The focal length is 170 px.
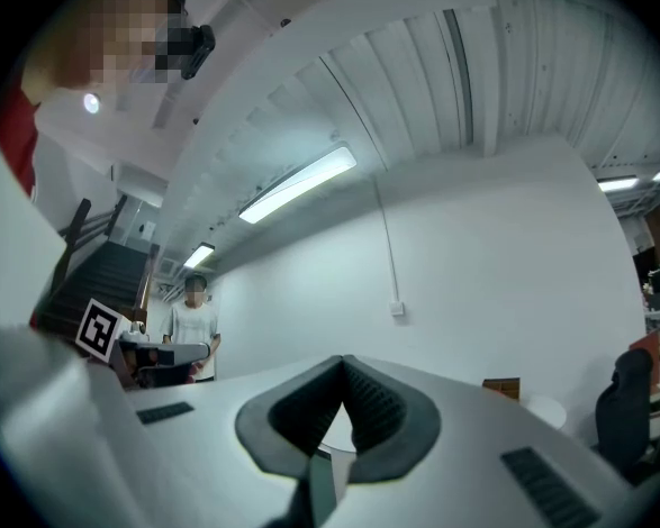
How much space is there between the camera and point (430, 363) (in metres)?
0.877

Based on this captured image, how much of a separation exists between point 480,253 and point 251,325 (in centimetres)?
254.3

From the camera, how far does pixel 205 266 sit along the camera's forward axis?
10.889 ft

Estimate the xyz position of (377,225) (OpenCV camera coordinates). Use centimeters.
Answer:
(40.6, -33.8, 140.6)

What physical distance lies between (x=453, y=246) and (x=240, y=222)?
2.601 m

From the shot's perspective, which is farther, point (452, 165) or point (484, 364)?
point (452, 165)

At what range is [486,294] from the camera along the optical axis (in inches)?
31.24

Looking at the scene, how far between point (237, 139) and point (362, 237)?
1.379 meters

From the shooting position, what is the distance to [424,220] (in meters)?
1.167

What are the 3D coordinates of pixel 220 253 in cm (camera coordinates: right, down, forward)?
(-232.1, -24.0, 327.0)

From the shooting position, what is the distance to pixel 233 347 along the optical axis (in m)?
2.245

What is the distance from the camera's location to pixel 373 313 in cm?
120.2

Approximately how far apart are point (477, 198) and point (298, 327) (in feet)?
6.248

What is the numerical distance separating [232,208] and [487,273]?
2689 millimetres

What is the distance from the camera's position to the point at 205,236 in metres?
2.605

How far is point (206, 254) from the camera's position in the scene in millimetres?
2403

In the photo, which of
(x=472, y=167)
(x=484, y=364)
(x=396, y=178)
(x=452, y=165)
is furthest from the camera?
(x=396, y=178)

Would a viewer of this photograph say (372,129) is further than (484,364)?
Yes

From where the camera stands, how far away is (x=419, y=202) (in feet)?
4.023

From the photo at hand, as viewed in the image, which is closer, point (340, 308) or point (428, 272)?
point (428, 272)

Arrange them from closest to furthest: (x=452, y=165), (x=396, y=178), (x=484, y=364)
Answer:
(x=484, y=364)
(x=452, y=165)
(x=396, y=178)

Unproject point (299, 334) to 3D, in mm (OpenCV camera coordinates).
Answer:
(-301, 684, 1559)

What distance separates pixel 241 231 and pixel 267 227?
19.30 inches
